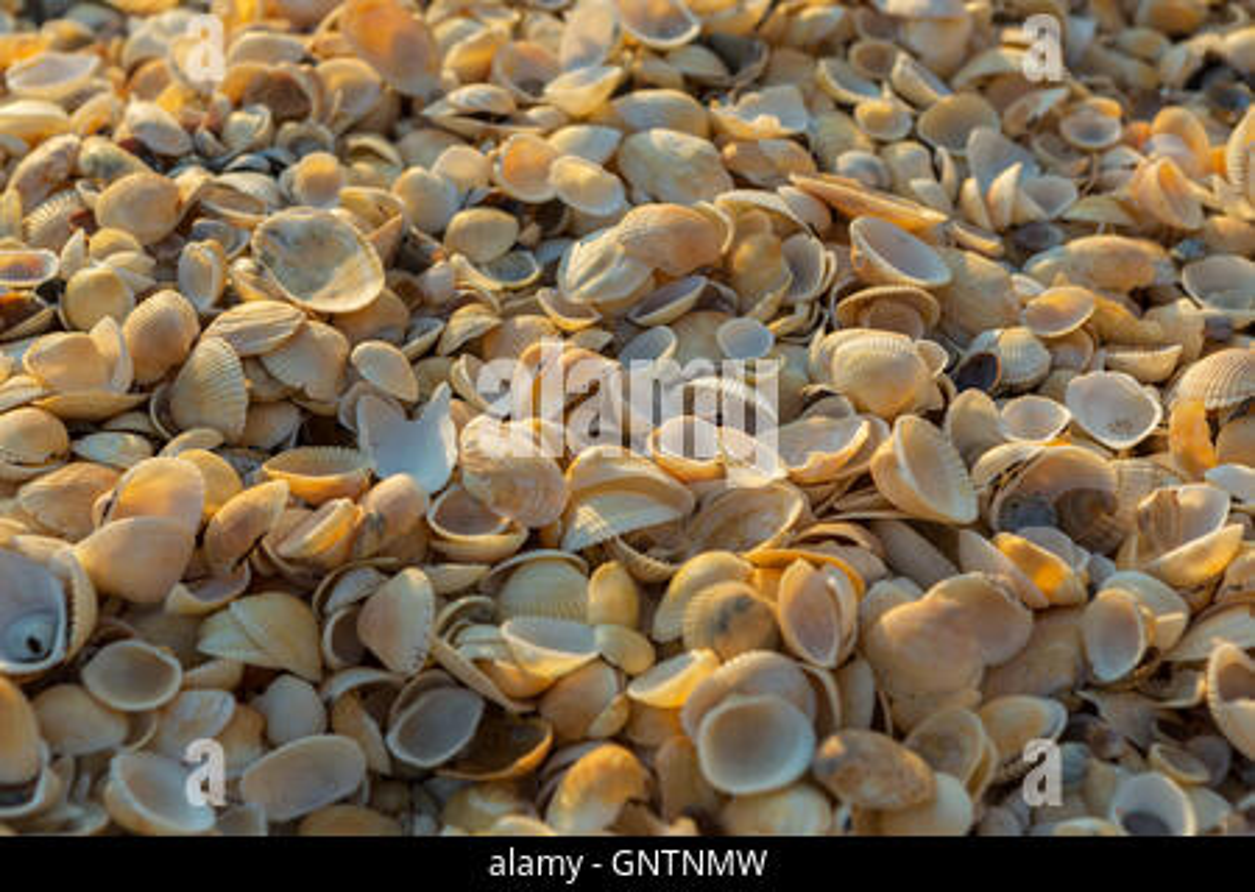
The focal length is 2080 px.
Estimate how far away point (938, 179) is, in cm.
50.9
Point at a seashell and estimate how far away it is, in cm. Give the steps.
Position in the image: (319, 260)
Endpoints: (255, 229), (377, 294)
Apparent span = √((377 − 255)² + (294 − 229)²) = 138 px
Physical span ≈ 3.0 cm
Depth = focal length × physical span / apparent span = 2080 × 3.0 / 138 = 45.2 cm
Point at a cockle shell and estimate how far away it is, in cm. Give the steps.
Position in the image: (302, 776)
Endpoints: (244, 798), (363, 756)
Apparent span = √((363 − 244)² + (798 − 756)²) = 126 px
Physical span ≈ 2.4 cm
Depth = focal length × physical span / apparent span = 2080 × 2.4 / 126 = 39.6 cm
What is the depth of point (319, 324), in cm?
44.6
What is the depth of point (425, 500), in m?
0.412
